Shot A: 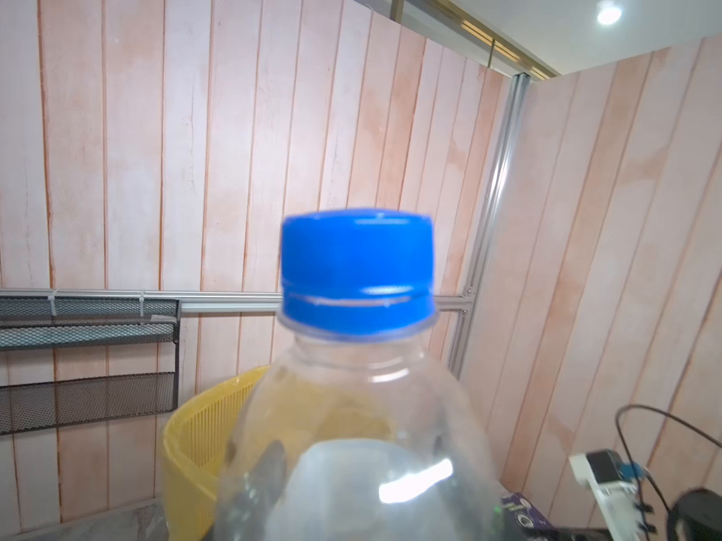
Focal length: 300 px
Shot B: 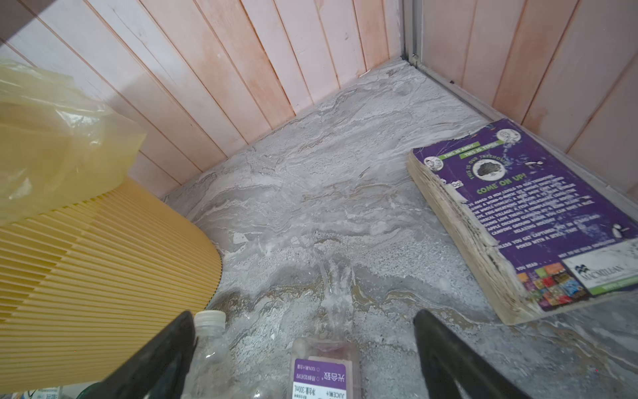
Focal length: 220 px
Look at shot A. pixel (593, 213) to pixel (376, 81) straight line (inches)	21.3
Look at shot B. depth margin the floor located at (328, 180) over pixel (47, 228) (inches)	7.5
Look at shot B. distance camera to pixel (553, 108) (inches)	11.5
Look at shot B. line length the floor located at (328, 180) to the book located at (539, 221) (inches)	9.9
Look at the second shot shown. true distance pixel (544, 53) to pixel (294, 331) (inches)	17.6
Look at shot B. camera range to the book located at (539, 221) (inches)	8.4
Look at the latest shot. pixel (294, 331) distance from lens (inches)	10.9
